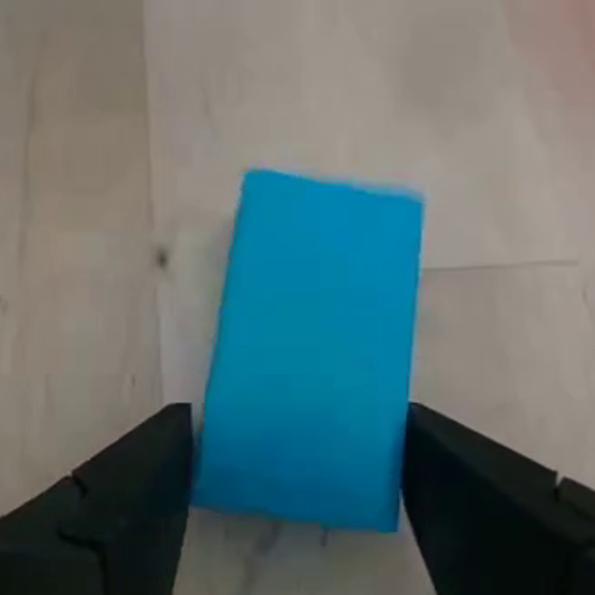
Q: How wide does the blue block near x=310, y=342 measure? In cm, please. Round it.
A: 3
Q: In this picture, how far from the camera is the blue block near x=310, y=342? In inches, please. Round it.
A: 4
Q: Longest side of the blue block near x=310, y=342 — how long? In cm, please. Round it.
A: 6
